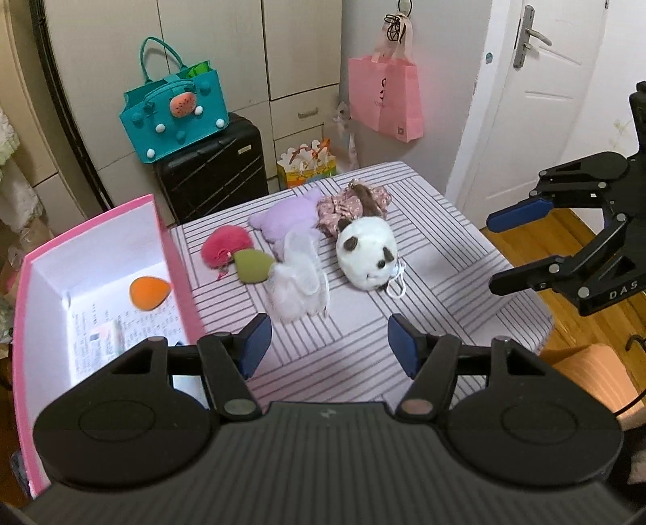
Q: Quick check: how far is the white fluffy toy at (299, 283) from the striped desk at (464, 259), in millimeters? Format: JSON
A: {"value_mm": 241}
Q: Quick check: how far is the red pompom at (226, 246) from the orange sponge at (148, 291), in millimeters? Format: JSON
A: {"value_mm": 109}
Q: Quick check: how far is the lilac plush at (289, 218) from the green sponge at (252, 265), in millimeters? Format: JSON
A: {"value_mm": 79}
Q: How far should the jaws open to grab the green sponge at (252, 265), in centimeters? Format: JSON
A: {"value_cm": 4.7}
